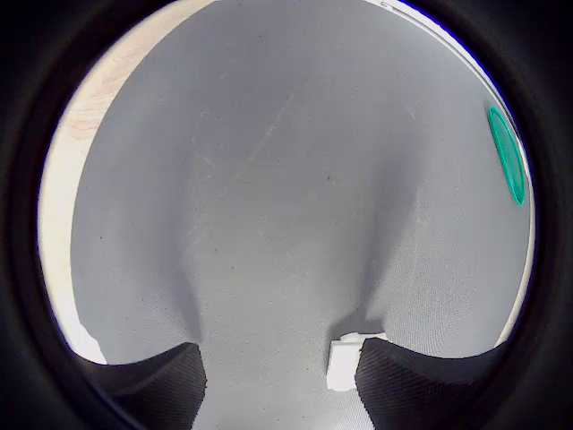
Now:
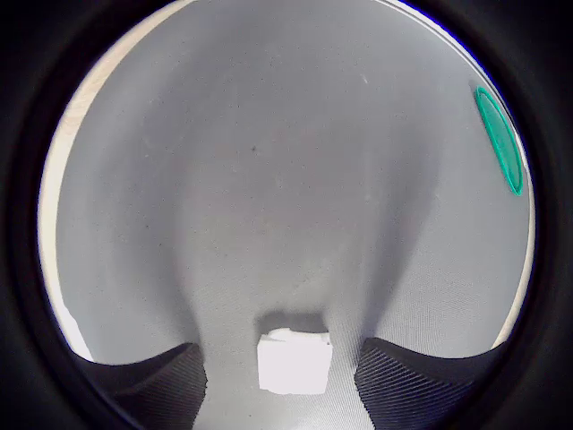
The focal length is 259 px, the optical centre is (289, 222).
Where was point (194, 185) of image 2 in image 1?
[271, 211]
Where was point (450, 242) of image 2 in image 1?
[471, 252]
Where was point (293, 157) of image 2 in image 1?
[362, 186]
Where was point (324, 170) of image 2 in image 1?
[387, 199]
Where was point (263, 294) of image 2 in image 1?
[336, 306]
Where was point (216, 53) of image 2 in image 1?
[271, 69]
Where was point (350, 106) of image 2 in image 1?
[403, 139]
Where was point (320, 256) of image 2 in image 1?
[383, 271]
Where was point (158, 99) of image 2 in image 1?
[213, 114]
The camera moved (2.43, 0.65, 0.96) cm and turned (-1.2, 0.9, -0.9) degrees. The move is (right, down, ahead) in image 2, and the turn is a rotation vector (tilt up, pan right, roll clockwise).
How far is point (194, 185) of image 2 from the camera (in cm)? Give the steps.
Same point in image 1: (271, 211)
Lens distortion: too large to triangulate
Depth: about 8.0 cm
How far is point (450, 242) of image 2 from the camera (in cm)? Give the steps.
Same point in image 1: (471, 252)
Lens distortion: too large to triangulate
Depth: about 8.1 cm
